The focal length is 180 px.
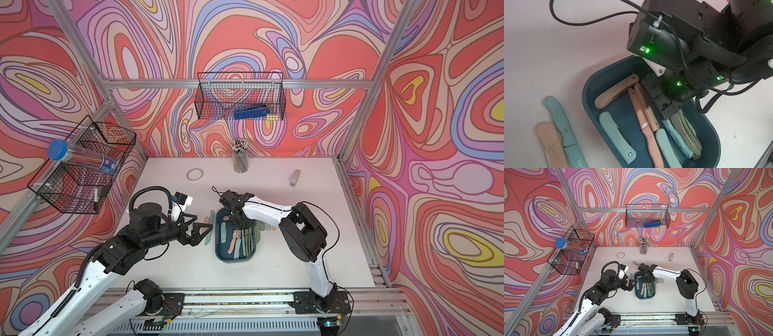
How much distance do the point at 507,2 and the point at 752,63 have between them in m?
0.459

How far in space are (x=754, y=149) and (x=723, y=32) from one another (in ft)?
1.157

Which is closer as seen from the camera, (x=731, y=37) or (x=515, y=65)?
(x=731, y=37)

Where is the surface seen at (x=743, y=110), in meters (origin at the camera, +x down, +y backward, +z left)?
(0.066, -0.413, -0.278)

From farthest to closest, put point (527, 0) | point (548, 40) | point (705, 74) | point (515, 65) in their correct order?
1. point (527, 0)
2. point (548, 40)
3. point (515, 65)
4. point (705, 74)

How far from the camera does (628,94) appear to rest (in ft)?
1.213

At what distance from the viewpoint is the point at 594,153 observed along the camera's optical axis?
31.4cm

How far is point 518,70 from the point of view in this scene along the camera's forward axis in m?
0.353

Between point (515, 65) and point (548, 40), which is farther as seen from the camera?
point (548, 40)

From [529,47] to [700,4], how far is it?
0.331 m

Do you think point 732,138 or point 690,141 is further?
point 732,138

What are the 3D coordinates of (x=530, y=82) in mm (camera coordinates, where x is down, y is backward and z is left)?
(-4, -347, 174)

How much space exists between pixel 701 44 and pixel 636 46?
0.198 feet

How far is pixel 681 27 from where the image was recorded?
149 mm

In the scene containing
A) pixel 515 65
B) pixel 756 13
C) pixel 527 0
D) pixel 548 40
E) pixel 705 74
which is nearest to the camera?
pixel 756 13

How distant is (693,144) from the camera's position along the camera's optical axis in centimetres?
33.1

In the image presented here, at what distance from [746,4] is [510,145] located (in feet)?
1.147

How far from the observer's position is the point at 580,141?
31.9cm

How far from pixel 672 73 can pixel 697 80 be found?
49mm

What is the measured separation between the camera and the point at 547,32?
15.63 inches

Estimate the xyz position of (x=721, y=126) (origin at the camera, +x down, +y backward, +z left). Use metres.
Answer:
(0.094, -0.381, -0.196)

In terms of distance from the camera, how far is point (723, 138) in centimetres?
36.8

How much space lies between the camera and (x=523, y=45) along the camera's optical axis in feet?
1.230
